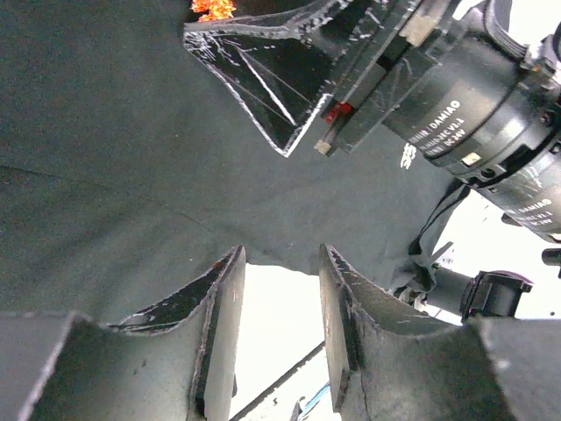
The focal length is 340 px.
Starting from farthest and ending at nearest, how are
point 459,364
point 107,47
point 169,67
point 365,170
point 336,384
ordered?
point 365,170 → point 169,67 → point 107,47 → point 336,384 → point 459,364

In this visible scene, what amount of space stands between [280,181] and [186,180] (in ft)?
0.249

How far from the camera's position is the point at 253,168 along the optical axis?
236 mm

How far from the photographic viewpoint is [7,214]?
14.6 cm

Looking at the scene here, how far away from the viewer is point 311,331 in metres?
0.346

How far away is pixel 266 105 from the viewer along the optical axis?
0.557 feet

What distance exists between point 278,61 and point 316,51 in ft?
0.070

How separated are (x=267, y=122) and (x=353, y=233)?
0.211m

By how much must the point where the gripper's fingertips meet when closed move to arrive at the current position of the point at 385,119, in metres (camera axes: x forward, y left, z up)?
(0.002, -0.046, 0.060)

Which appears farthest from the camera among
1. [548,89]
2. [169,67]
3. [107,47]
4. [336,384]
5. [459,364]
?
[169,67]

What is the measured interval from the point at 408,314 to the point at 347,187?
25.4 centimetres

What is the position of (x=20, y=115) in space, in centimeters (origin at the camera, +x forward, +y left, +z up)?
(14.1, 11.0, 4.0)

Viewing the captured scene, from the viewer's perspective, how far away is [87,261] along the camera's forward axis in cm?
17.4

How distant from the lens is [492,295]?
444 millimetres

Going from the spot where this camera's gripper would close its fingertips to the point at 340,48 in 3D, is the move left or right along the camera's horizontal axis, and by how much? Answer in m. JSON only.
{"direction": "right", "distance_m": 0.022}

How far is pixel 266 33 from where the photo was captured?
0.137m

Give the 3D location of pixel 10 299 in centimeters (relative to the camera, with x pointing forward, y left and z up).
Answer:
(15.4, 12.5, -4.0)

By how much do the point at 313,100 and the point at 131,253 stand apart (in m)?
0.128

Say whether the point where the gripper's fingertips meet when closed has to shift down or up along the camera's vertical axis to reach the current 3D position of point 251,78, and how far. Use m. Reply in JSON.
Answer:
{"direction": "up", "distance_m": 0.083}

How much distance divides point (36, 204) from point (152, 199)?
0.055 metres

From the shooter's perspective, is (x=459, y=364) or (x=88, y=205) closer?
(x=459, y=364)

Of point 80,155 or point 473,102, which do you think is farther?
point 80,155

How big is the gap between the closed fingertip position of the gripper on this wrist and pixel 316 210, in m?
0.156

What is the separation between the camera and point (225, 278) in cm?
10.7

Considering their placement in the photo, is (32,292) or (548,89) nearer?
(548,89)

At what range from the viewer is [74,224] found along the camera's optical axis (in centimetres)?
16.6

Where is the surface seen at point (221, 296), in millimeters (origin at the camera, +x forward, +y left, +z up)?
(93, 17, -23)
